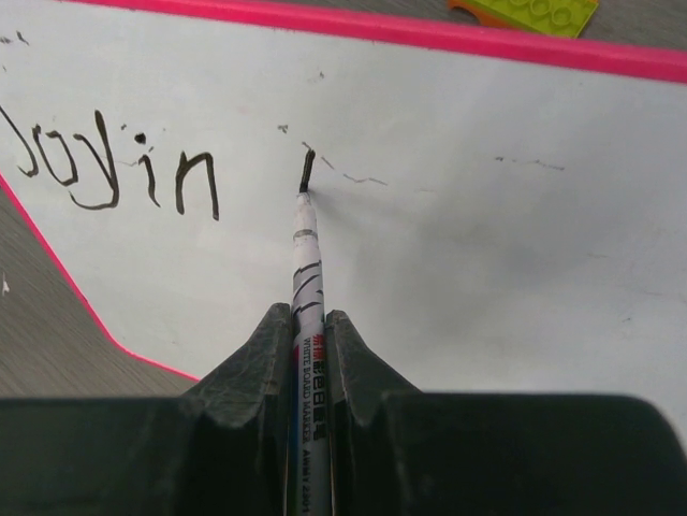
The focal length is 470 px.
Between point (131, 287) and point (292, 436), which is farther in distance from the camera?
point (131, 287)

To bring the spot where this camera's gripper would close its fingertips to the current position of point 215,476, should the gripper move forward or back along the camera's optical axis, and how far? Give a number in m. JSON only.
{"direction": "back", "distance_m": 0.100}

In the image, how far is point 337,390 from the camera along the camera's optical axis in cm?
9.0

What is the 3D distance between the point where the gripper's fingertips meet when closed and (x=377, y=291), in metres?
0.068

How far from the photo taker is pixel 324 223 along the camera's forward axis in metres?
0.191

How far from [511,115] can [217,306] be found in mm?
198

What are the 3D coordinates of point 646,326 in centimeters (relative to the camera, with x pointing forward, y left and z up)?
(17.6, -11.2, -2.5)

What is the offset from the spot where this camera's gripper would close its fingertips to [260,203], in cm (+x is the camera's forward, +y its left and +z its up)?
(4.7, 2.5, 4.3)

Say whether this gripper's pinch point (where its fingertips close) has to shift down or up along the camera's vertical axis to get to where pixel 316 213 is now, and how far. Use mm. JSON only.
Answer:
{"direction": "up", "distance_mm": 38}

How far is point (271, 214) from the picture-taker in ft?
0.653

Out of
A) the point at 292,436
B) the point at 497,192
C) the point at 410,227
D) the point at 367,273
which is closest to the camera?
the point at 292,436

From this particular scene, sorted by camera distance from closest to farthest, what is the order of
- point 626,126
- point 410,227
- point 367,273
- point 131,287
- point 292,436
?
1. point 292,436
2. point 626,126
3. point 410,227
4. point 367,273
5. point 131,287

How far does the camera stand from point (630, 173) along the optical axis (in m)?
0.139

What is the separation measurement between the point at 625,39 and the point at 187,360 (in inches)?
15.84

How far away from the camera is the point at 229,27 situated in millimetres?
145

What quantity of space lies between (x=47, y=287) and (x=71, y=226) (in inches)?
8.84

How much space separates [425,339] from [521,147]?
111mm

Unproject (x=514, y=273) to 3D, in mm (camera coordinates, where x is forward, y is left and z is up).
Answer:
(178, -64, -6)

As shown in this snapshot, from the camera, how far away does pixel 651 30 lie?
33.9cm

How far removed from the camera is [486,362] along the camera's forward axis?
0.223 metres

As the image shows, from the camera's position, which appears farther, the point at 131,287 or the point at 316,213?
the point at 131,287

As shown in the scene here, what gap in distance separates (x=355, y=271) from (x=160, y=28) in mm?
119

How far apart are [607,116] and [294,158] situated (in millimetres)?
100

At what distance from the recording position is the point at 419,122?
0.485 feet

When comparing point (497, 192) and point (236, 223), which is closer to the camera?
point (497, 192)

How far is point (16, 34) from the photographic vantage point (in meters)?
0.174

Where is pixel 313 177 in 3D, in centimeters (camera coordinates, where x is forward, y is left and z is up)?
(17.7, 1.1, 3.0)
